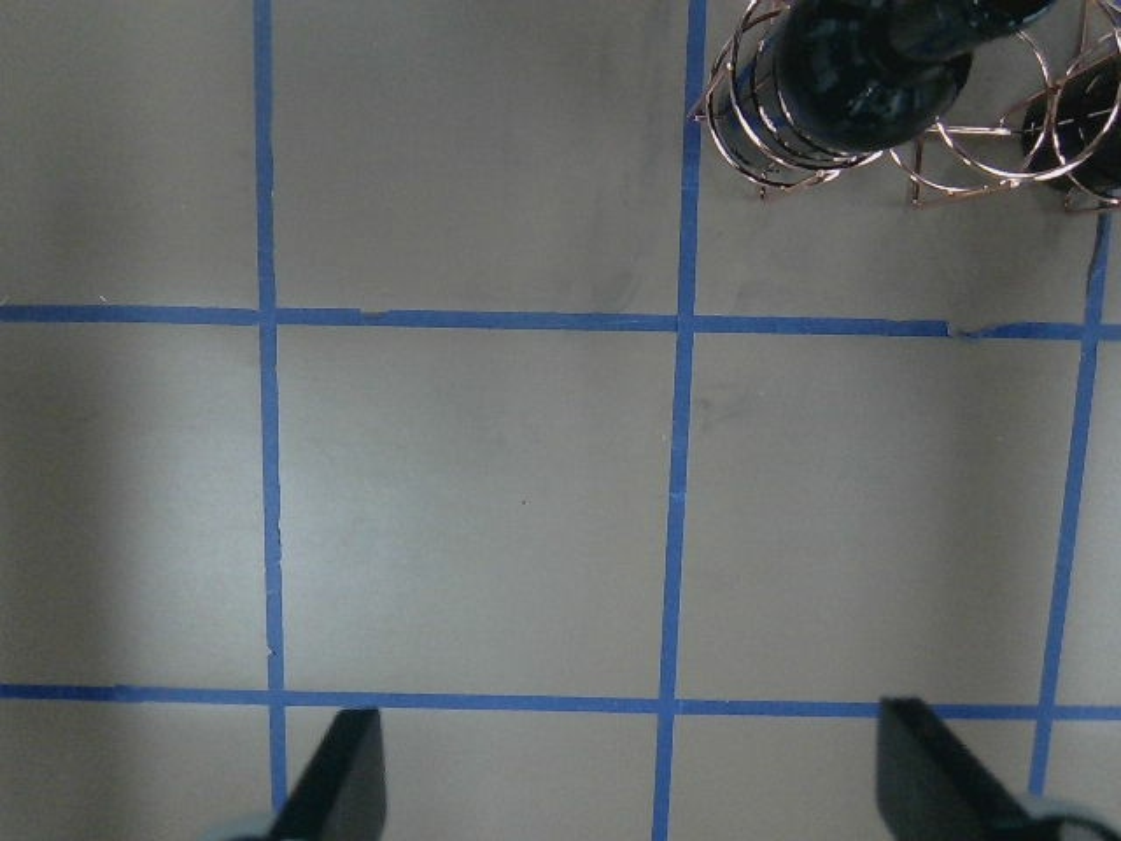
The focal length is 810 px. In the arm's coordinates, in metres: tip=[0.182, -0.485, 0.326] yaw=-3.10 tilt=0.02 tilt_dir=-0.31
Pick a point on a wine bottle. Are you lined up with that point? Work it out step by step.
Wine bottle: pixel (850, 77)
Going straight down, the gripper lands at: (594, 470)
Error right in the image ≈ 0.090 m
Error up in the image ≈ 0.167 m
Image right, in the arm's axes = (cos(yaw), sin(yaw)) = (cos(-3.10), sin(-3.10)) = (-0.999, -0.042)
Image up, in the arm's axes = (-sin(yaw), cos(yaw)) = (0.042, -0.999)
Move = error right × image right + error up × image up = 0.090 × (-0.999, -0.042) + 0.167 × (0.042, -0.999) = (-0.083, -0.171) m
Target = tip + move = (0.182, -0.485) + (-0.083, -0.171) = (0.099, -0.656) m
Distance to move = √((-0.083)² + (-0.171)²) = 0.190 m
Lined up (within 0.02 m)? 0.190 ≥ 0.02, so no
